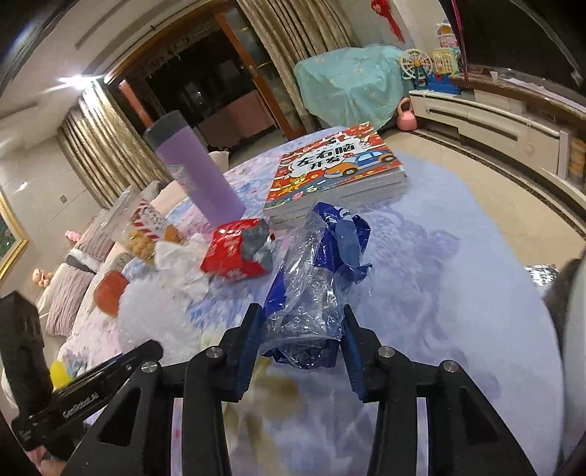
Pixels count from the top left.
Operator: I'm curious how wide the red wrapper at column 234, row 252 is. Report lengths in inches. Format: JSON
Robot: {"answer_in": 2.5}
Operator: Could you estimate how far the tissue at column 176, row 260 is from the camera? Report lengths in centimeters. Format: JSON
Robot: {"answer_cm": 23.5}
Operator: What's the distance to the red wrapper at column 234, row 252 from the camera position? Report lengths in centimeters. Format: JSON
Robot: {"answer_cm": 20.1}
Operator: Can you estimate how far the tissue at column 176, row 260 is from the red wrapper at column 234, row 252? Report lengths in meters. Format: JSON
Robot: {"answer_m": 0.090}
